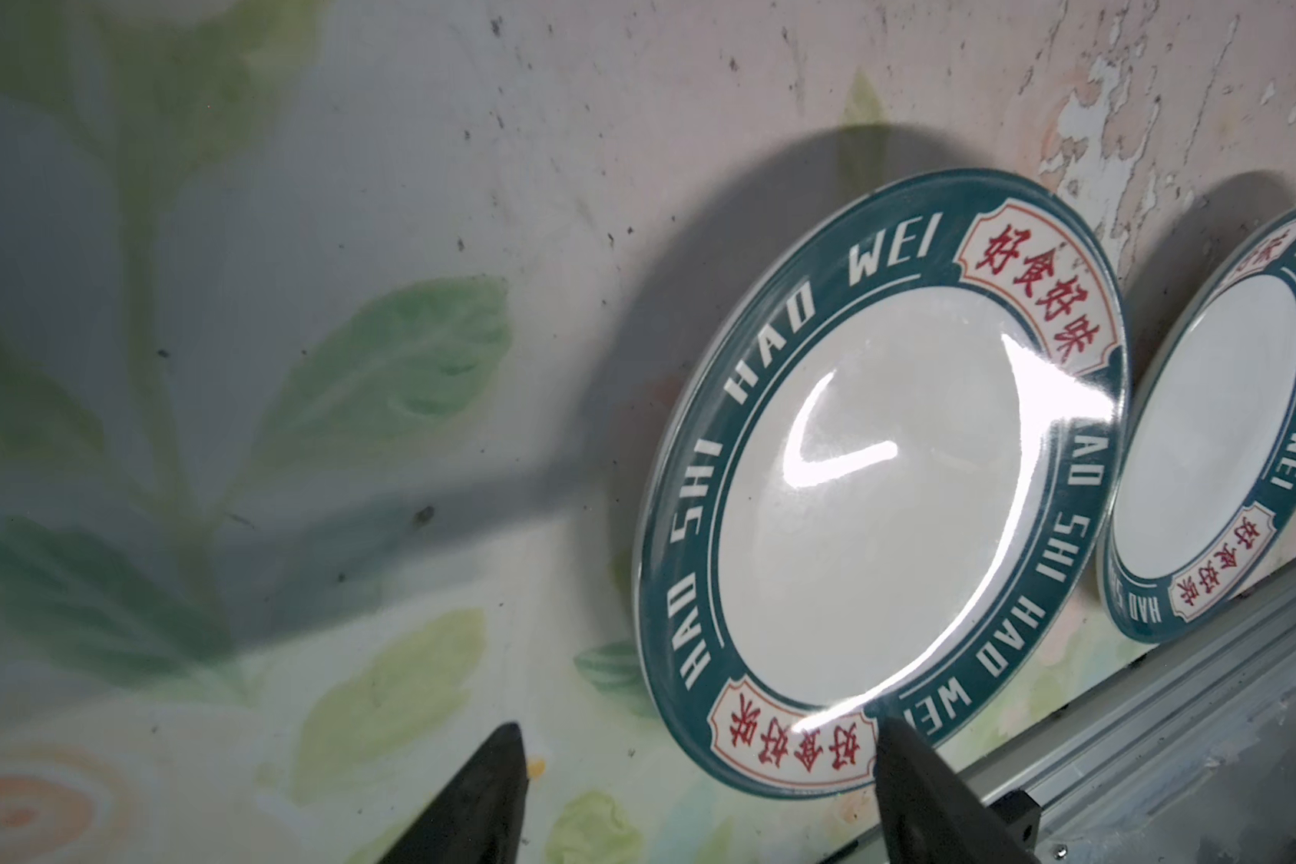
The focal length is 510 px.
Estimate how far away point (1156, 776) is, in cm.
34.7
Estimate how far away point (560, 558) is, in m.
0.127
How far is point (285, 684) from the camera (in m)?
0.111
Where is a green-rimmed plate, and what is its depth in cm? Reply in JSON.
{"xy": [879, 494], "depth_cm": 16.1}
